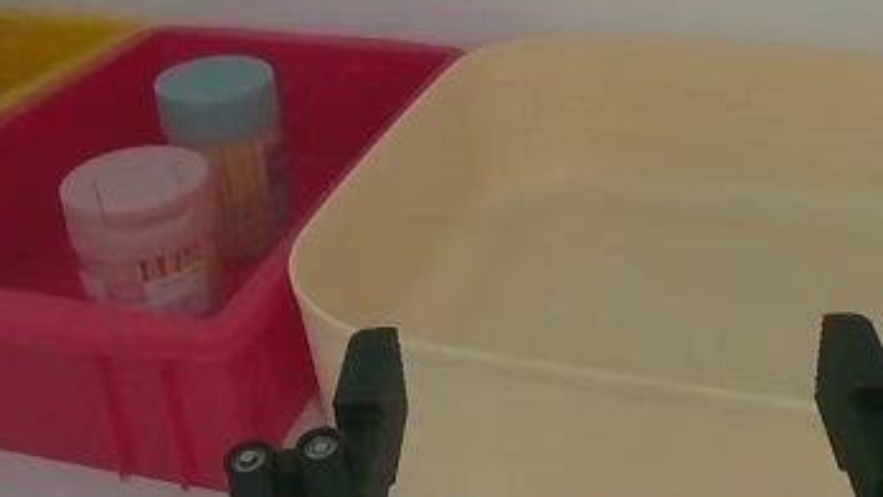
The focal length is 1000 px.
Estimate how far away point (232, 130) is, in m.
0.418
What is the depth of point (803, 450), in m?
0.263
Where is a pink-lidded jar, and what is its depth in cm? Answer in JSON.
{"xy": [138, 204], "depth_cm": 33.4}
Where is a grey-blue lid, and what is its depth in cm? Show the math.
Location: (216, 100)
Edge pixels: (158, 109), (276, 89)
Size in pixels = sqrt((276 - 158)^2 + (109 - 89)^2) = 120 px
Actual size ≈ 4.8 cm
Depth = focal length * actual size / size in pixels = 1000 * 4.8 / 120 = 40.0 cm
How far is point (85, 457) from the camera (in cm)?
34.8
